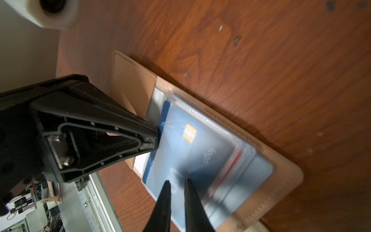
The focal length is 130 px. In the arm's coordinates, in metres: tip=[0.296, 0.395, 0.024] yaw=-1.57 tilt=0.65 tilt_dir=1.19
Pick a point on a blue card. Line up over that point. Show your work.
Blue card: pixel (191, 152)
Going straight down, the gripper lands at: (186, 177)
Gap right in the image ~ 0.003 m
Gap up in the image ~ 0.021 m
Image right, in the arm's axes = (cos(yaw), sin(yaw)) = (cos(-1.57), sin(-1.57)) = (0.001, -1.000)
Image up, in the arm's axes = (-sin(yaw), cos(yaw)) = (1.000, 0.001)
Move = gap right * image right + gap up * image up = 0.003 * (0.001, -1.000) + 0.021 * (1.000, 0.001) = (0.021, -0.003) m
Target = tip + move = (0.296, 0.395) + (0.021, -0.003) = (0.317, 0.392) m
Distance to move = sqrt(0.021**2 + (-0.003)**2) = 0.021 m
Lined up already (within 0.02 m)? 0.021 >= 0.02, so no
